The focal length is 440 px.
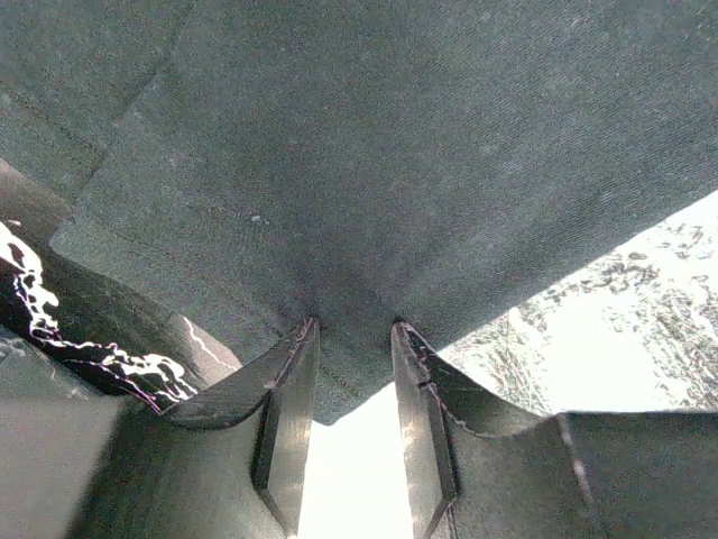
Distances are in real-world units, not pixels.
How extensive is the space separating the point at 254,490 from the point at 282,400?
0.90 inches

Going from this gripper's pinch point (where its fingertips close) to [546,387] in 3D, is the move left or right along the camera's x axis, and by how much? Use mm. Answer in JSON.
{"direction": "right", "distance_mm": 69}

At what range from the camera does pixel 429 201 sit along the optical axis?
12.0cm

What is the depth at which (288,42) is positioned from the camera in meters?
0.104

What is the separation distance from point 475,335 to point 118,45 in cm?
13.4

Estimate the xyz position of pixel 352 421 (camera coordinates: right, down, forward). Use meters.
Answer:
(-0.003, 0.063, 0.187)

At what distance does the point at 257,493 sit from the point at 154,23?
11.1 cm

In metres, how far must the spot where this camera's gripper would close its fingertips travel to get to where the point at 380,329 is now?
0.009

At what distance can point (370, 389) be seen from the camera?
0.167 meters

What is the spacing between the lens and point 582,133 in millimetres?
105

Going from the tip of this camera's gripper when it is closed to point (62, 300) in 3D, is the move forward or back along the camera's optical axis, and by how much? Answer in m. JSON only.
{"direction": "forward", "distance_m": 0.025}

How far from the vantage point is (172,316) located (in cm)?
16.8

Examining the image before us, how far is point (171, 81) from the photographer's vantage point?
116 mm

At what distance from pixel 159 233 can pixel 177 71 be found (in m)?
0.052

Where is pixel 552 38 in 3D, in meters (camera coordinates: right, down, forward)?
(0.042, -0.052, 0.095)

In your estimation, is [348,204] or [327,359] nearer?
[348,204]

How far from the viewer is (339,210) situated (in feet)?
0.417

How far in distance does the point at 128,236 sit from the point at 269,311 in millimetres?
53

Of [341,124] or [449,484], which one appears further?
[341,124]

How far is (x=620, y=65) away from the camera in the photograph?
0.316 ft

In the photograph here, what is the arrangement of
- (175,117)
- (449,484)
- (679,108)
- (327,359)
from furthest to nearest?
1. (327,359)
2. (175,117)
3. (679,108)
4. (449,484)

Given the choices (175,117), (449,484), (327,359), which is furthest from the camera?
(327,359)

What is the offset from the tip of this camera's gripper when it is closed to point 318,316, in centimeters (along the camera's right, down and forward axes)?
(-1.3, -0.5, 0.3)

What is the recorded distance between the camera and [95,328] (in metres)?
0.181

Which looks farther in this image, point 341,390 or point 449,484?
point 341,390

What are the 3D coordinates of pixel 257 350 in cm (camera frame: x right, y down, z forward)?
(-3.9, 3.0, 16.7)

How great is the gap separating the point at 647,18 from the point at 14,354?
0.766ft
